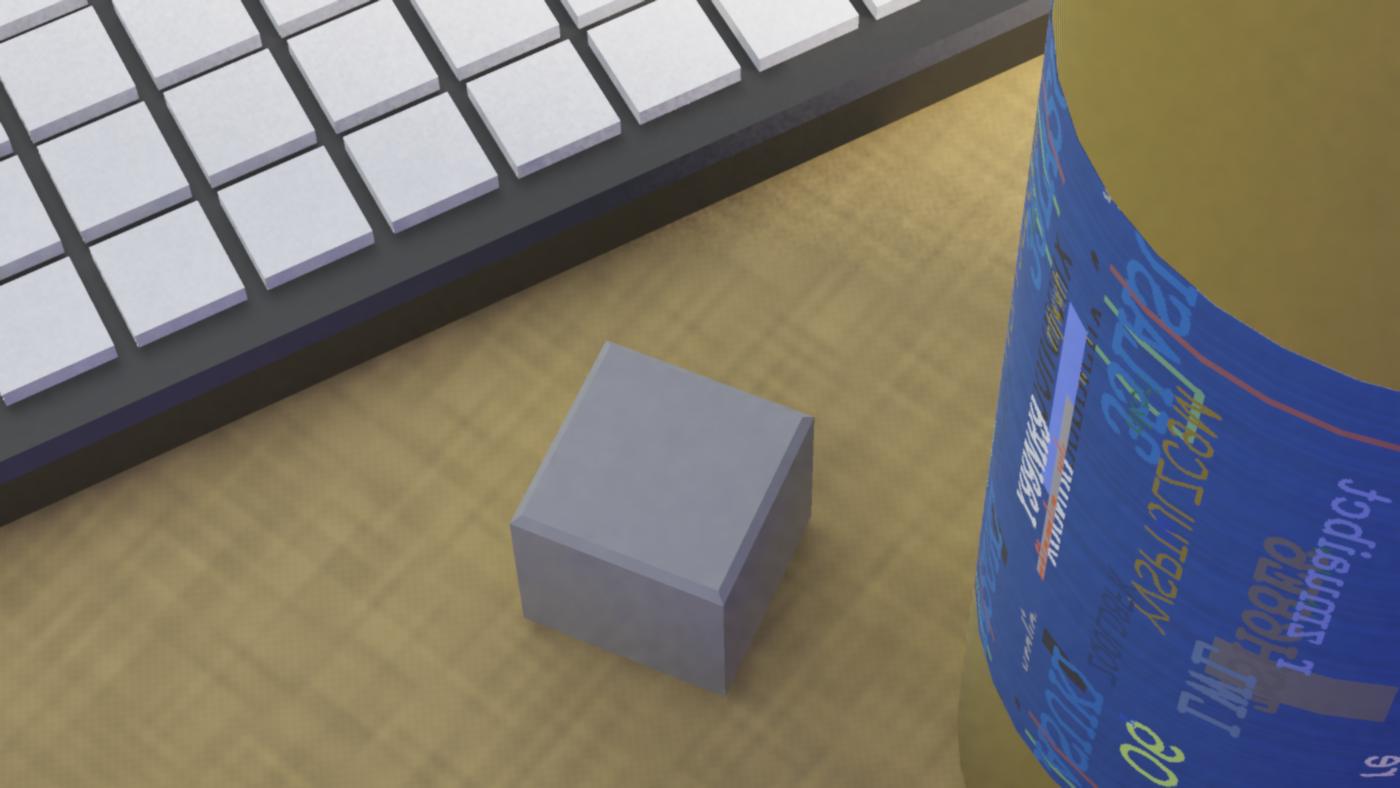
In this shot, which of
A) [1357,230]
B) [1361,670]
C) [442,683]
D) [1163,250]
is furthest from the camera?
[442,683]

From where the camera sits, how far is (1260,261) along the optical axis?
0.244m

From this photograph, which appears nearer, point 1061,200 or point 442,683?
point 1061,200

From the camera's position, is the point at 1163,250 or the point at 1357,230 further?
the point at 1163,250

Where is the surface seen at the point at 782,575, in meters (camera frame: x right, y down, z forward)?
(0.011, 0.024, 0.407)

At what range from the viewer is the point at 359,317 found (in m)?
0.416

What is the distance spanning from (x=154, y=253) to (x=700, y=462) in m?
0.085

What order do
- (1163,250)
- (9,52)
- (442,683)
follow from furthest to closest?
(9,52) → (442,683) → (1163,250)

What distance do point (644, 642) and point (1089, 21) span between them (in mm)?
163

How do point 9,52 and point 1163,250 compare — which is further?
point 9,52

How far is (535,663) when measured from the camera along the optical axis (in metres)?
0.403

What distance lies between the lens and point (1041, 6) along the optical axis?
0.440 metres

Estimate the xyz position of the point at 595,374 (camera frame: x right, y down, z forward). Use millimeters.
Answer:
(-13, -2, 391)

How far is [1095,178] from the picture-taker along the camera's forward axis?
0.261 m

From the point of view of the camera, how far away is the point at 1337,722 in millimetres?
302

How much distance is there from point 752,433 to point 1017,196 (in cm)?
7.3

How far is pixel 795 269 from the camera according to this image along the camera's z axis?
0.433 metres

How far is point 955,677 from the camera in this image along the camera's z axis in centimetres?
40.1

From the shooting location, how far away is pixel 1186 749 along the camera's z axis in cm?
31.9

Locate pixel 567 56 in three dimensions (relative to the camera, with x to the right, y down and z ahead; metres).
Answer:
(-0.019, -0.047, 0.432)

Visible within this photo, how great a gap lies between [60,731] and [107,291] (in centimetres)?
6.1

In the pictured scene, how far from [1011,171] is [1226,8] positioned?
216 millimetres

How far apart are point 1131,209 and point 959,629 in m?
0.156
